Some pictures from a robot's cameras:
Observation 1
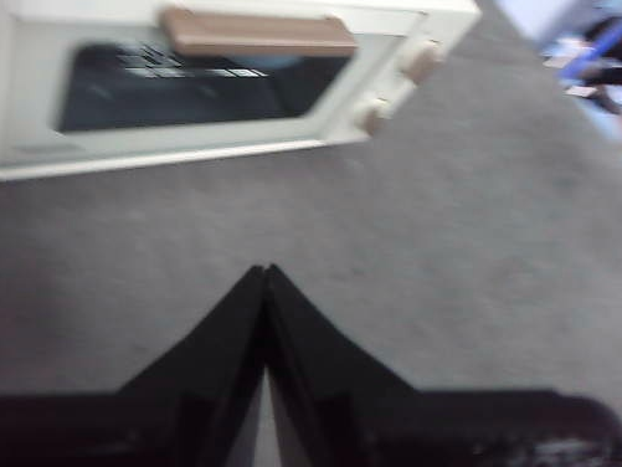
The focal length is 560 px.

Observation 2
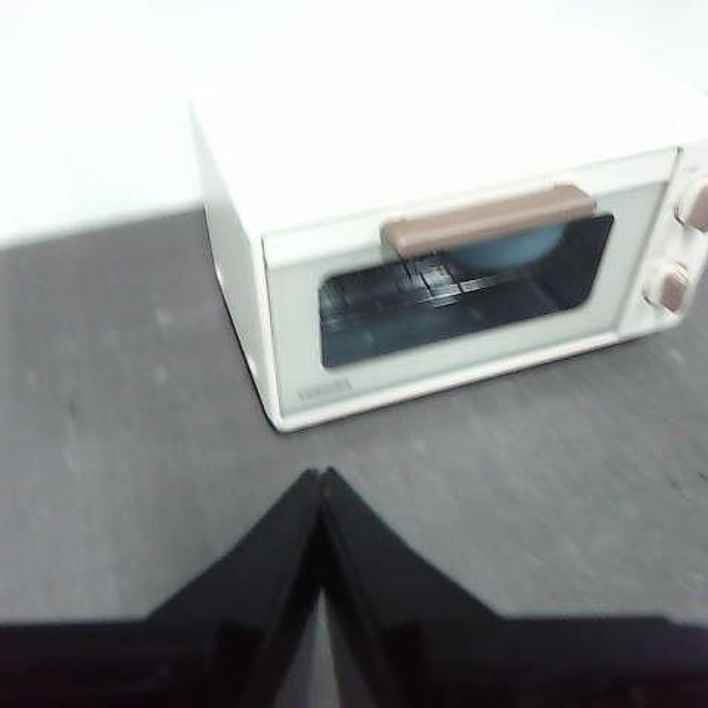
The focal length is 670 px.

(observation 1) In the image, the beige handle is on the left.
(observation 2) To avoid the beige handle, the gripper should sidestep left.
